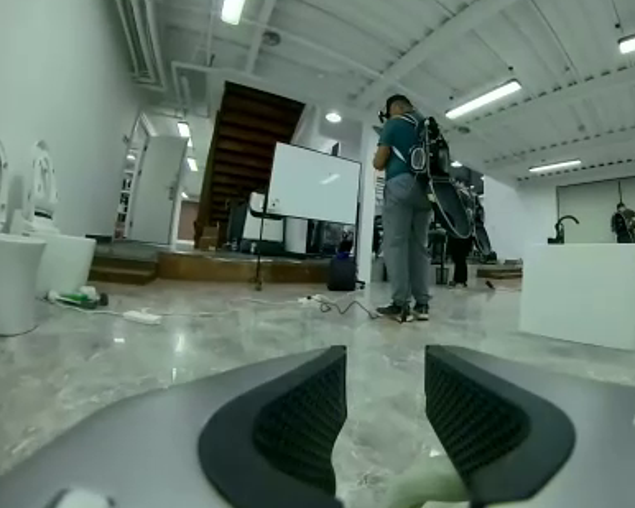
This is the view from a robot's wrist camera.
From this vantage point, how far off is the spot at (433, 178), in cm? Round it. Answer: 140 centimetres
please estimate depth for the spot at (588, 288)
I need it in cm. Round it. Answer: 81 centimetres
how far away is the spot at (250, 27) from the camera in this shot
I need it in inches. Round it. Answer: 87 inches
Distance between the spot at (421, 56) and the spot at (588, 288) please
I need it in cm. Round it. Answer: 270 centimetres
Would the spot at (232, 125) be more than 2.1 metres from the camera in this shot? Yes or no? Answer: yes
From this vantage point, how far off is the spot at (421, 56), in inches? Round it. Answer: 80 inches
